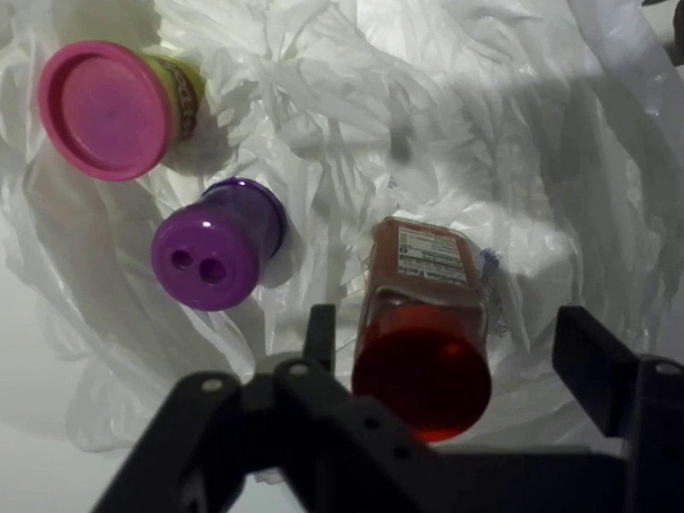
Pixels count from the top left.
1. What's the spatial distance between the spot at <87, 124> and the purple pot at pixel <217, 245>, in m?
As the crow flies, the spot at <87, 124> to the purple pot at pixel <217, 245> is 0.067m.
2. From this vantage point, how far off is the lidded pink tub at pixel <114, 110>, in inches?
The lidded pink tub at pixel <114, 110> appears at a camera distance of 7.8in.
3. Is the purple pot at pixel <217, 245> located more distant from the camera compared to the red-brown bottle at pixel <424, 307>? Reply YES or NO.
YES.
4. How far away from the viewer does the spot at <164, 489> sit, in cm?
The distance between the lens and the spot at <164, 489> is 8.4cm.
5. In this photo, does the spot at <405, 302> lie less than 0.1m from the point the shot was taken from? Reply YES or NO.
NO.
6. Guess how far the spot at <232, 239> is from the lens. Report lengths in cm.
The distance from the camera to the spot at <232, 239> is 20.4cm.
